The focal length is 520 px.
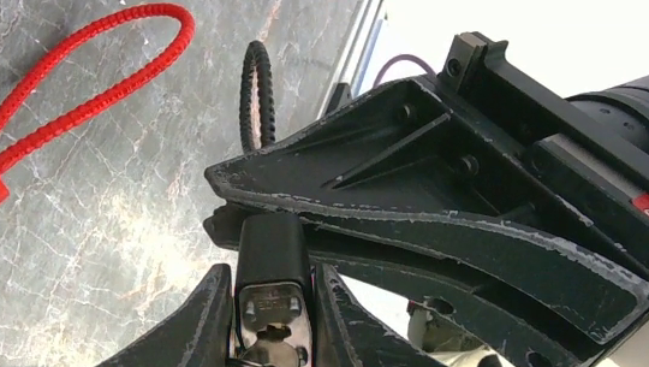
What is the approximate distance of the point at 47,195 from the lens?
211 millimetres

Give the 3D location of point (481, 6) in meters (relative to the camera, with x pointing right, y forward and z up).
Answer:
(0.196, 0.688, 0.223)

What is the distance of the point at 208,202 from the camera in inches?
13.06

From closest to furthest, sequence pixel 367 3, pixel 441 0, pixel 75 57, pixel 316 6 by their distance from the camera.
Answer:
pixel 75 57, pixel 316 6, pixel 367 3, pixel 441 0

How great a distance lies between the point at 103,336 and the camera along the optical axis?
0.810ft

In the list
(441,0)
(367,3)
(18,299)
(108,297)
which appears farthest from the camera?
(441,0)

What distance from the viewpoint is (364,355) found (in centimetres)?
8.1

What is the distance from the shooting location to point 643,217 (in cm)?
13.8

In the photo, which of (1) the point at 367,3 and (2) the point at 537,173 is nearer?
(2) the point at 537,173

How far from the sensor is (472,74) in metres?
0.180

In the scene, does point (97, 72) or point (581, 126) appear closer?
point (581, 126)

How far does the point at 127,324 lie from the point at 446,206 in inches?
7.28

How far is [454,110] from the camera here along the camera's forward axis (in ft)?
0.574

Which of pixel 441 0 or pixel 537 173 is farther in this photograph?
pixel 441 0

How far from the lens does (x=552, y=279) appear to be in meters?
0.143

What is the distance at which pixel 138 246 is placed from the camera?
268 millimetres

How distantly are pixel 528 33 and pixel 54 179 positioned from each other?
64.4 cm

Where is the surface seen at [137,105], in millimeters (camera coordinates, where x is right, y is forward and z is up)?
(-97, 263, 40)

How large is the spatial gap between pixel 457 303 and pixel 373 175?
4.8 cm

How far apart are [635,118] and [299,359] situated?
0.146 metres

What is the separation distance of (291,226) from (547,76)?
69.9cm

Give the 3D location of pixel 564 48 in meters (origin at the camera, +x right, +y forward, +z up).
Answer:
(0.307, 0.705, 0.173)
